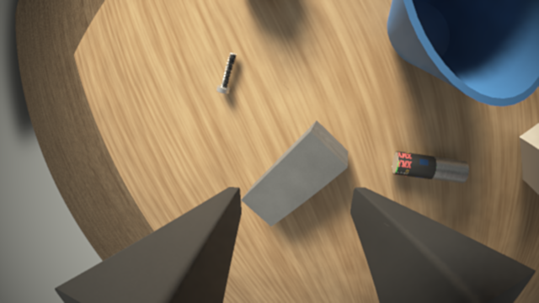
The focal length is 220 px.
(1) If I want the fingers aimed exactly at the bolt, how do I shift them without going forward in m?
Solution: left by 0.053; up by 0.068
(2) How far left/right, up/down and in/out from the fingertips is pixel (450, 137) in m?
Solution: right by 0.128; up by 0.030; forward by 0.036
(3) How far must the end effector travel sideways and vertically to aim directly at the cup in m?
Solution: right by 0.107; up by 0.096
(4) Side of the battery with respect to the end effector: left or right?
Solution: right
(5) Specify the displacement of the fingertips to pixel (413, 67), resolved along the gripper's left-right, up-down and forward-back axes. Give it in m.
Solution: right by 0.088; up by 0.079; forward by 0.043
(6) Where does pixel (456, 119) sit, left or right, with respect to the gripper?
Solution: right
